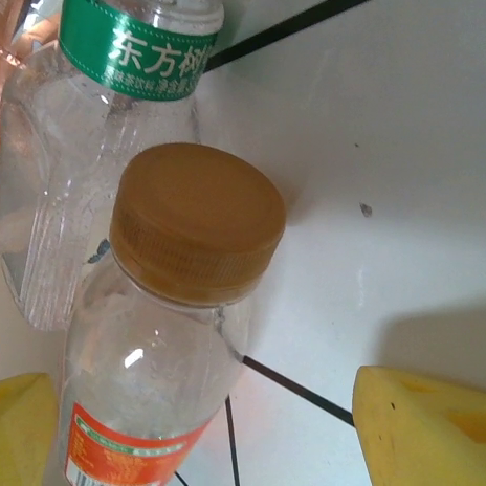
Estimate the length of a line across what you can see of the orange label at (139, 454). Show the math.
Physical size: about 3.9 cm
Opposite edges: (68, 443), (181, 462)
Size in the image = sqrt((181 - 68)^2 + (462 - 443)^2) = 115 px
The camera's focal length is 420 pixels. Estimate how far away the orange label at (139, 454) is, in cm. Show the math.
Distance from the camera = focal length * physical size / size in the image = 420 * 3.9 / 115 = 14.2 cm
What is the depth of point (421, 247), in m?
0.08
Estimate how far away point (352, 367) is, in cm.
10.4
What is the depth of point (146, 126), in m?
0.11
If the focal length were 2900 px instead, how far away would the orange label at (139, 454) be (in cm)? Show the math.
Distance from the camera = focal length * physical size / size in the image = 2900 * 3.9 / 115 = 98.3 cm
